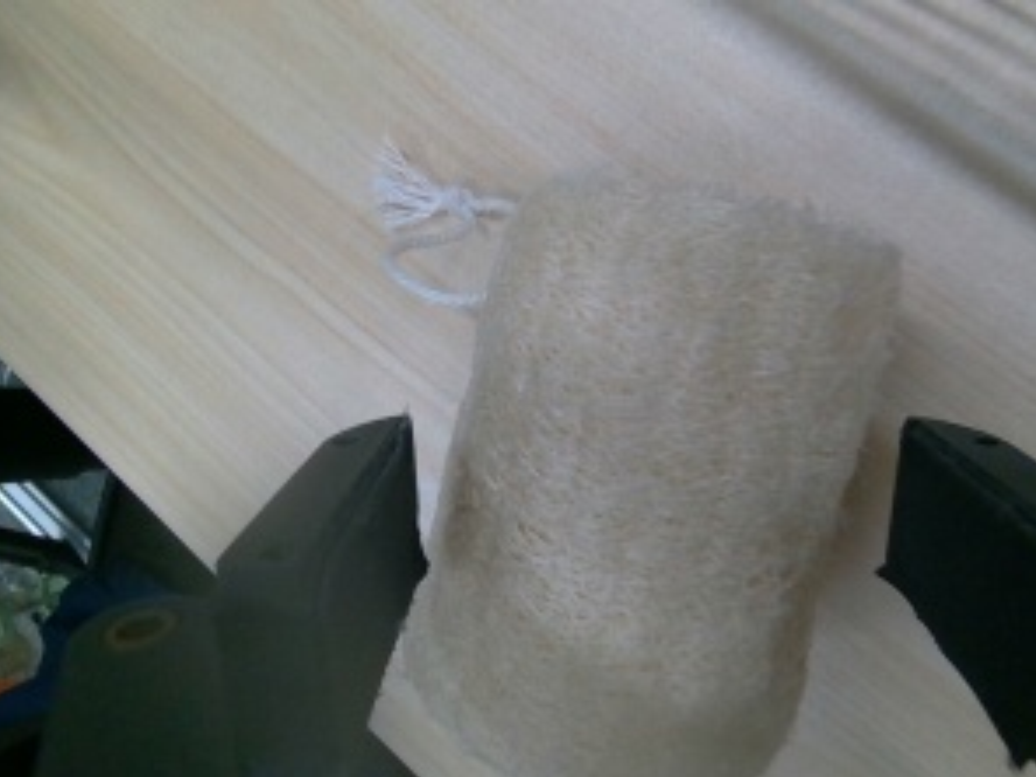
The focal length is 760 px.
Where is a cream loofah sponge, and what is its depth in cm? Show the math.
Position in the image: (687, 309)
Opposite edges: (454, 444), (831, 538)
Size in pixels = sqrt((831 - 454)**2 + (538 - 444)**2) = 389 px
Real size ~ 4.2 cm
Distance = focal length * real size / size in pixels = 760 * 4.2 / 389 = 8.2 cm
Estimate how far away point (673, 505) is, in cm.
9.3
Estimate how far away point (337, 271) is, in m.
0.176
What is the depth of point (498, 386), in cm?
8.0
